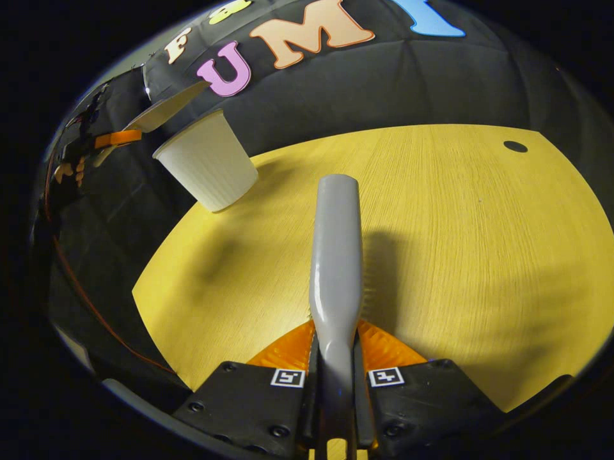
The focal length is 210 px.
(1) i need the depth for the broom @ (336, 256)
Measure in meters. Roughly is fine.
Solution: approx. 0.12 m
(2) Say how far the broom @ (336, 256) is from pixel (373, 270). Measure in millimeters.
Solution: approx. 80 mm
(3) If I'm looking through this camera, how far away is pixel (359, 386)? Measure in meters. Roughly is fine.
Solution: approx. 0.06 m
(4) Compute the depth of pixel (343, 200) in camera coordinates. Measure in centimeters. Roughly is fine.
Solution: approx. 14 cm
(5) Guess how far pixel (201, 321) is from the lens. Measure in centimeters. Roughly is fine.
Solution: approx. 23 cm
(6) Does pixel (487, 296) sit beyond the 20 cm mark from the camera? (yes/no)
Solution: no
